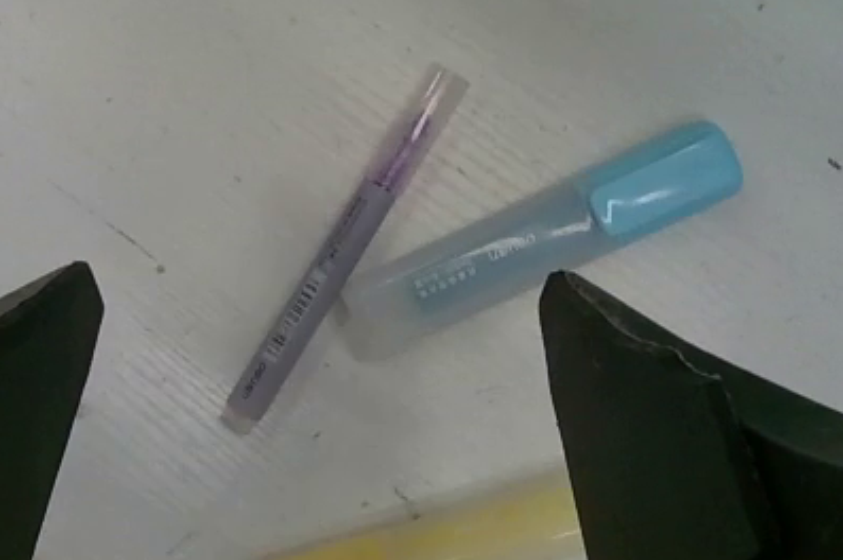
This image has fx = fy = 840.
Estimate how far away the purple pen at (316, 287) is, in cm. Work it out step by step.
Actual size ~ 12.2 cm
Edges: (230, 427), (451, 72)
Size in the image = sqrt((451 - 230)**2 + (427 - 72)**2) = 418 px
Distance = focal length * actual size / size in the image = 840 * 12.2 / 418 = 24.5 cm
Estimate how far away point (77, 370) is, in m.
0.141
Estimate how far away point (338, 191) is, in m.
0.245
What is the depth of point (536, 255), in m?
0.231
